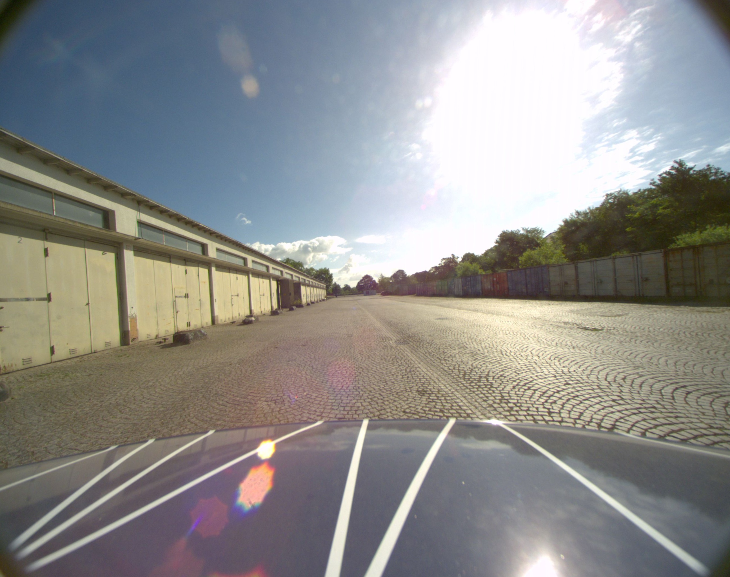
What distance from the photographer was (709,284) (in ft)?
37.8

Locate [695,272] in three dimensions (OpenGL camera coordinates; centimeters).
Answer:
(1535, 89, -1196)

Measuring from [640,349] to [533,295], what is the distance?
18148mm

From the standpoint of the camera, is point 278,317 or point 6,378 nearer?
point 6,378

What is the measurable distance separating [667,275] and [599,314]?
17.3 feet

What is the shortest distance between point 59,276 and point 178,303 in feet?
16.6

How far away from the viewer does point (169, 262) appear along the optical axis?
11.7m

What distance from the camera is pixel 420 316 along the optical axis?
52.2 ft

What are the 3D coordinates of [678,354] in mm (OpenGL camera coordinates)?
(6681, -1351, -5491)

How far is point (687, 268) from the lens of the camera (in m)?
12.2

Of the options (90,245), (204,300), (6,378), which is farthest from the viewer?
(204,300)

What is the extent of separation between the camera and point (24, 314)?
6.41 meters

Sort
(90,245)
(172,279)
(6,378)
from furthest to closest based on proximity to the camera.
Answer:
(172,279)
(90,245)
(6,378)

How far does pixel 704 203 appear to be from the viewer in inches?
1004

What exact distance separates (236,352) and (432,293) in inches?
1684

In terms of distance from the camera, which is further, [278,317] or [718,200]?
[718,200]

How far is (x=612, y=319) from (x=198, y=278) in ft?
64.0

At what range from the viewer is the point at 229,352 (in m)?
7.97

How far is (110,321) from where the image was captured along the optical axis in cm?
872

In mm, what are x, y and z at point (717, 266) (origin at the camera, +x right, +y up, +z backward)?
(15372, 1108, -11214)

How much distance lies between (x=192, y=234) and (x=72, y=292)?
6.62m

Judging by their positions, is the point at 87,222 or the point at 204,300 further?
the point at 204,300

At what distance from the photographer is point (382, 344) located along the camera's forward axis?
28.9ft
